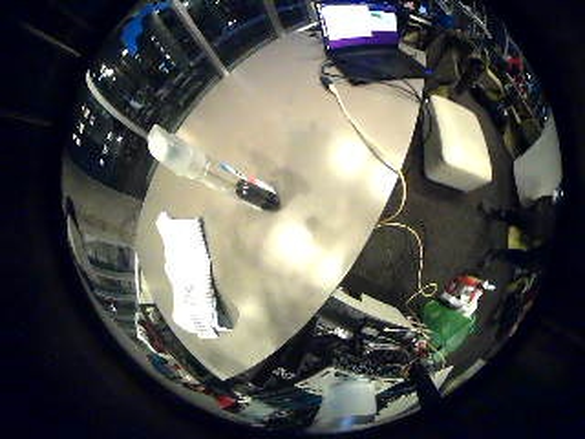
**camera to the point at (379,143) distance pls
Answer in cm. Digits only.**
28.4

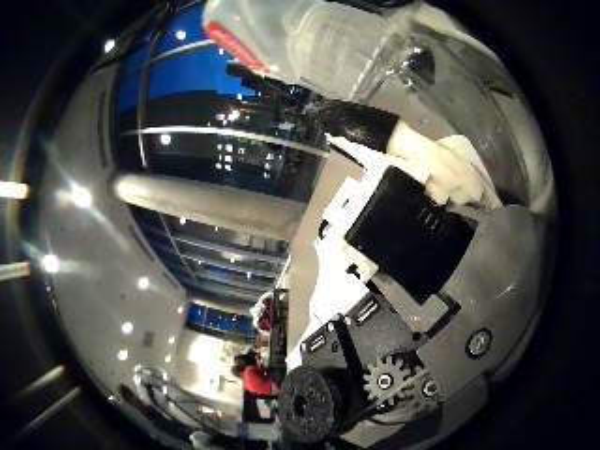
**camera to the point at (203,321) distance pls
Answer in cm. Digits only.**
504.0

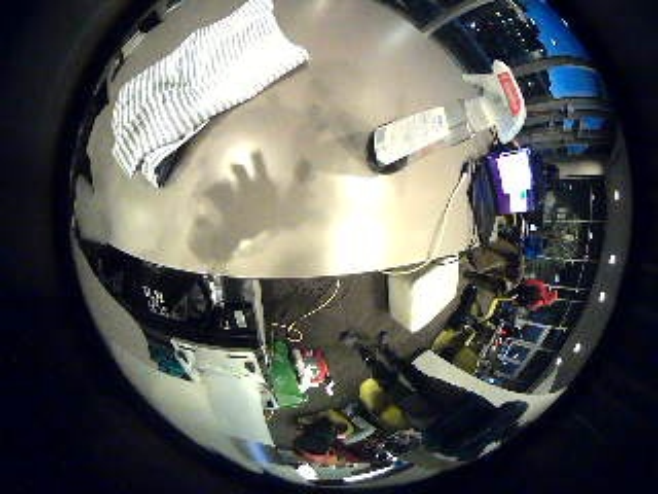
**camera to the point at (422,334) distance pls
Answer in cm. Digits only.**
148.9

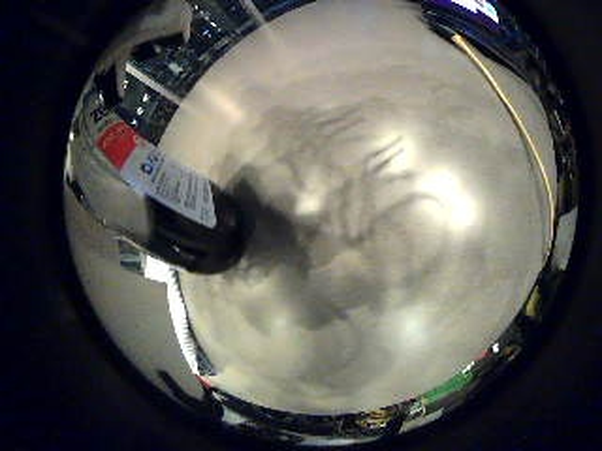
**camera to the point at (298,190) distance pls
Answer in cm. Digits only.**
10.2

